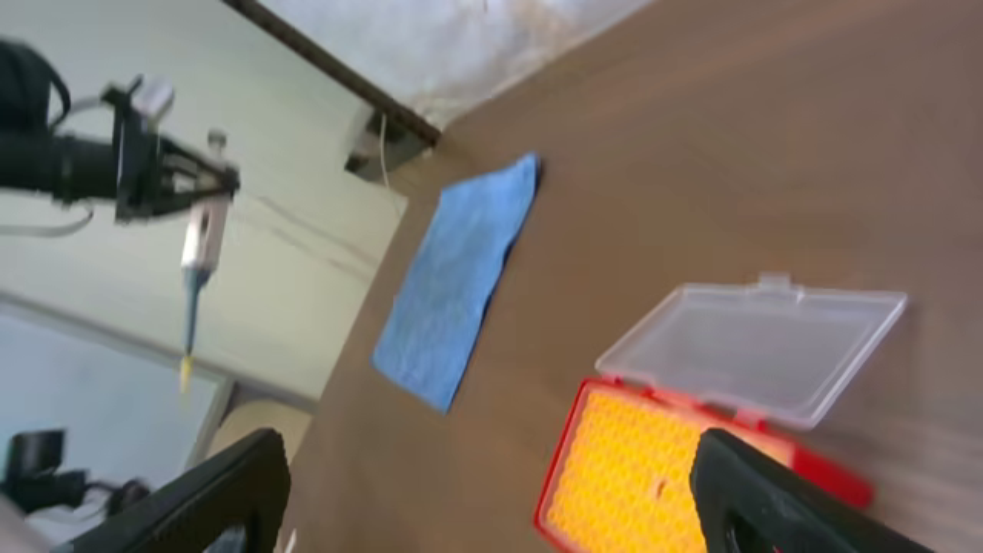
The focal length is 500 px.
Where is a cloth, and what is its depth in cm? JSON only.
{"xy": [424, 346], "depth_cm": 63.5}
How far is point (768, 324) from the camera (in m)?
0.258
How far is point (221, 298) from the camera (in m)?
1.609
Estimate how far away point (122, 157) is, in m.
0.444
